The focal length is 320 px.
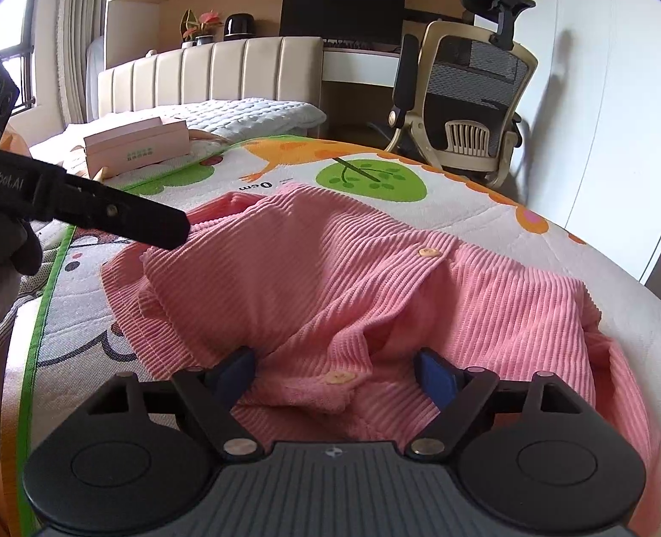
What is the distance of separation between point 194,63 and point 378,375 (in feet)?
5.827

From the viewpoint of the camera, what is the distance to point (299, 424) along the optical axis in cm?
12.1

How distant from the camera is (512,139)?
100.6 cm

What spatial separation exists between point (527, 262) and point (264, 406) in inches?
10.49

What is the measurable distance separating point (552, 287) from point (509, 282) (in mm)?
27

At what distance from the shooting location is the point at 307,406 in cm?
11.8

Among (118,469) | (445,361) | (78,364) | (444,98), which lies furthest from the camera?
(444,98)

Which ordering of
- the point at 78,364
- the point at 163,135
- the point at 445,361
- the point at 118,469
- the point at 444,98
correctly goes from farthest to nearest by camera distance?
the point at 444,98
the point at 163,135
the point at 78,364
the point at 445,361
the point at 118,469

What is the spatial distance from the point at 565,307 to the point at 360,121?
5.630ft

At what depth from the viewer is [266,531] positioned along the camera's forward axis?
0.110 feet

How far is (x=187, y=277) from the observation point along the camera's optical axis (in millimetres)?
138

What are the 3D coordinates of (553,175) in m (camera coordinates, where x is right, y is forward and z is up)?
(0.761, 0.857, 0.328)

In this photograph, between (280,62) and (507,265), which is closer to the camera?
(507,265)

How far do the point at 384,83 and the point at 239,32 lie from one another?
1.074 meters

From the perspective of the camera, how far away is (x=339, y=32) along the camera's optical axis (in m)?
1.441

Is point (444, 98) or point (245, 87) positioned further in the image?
point (245, 87)

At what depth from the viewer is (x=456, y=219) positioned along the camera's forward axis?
32.6cm

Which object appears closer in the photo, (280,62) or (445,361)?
(445,361)

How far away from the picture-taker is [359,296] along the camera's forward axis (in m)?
0.146

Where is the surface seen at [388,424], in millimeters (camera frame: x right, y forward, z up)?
(22, 110, -60)

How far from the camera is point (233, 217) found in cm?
16.8

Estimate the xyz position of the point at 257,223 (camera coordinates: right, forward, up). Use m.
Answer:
(-0.041, 0.174, 0.026)

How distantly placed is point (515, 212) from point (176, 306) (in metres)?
0.365
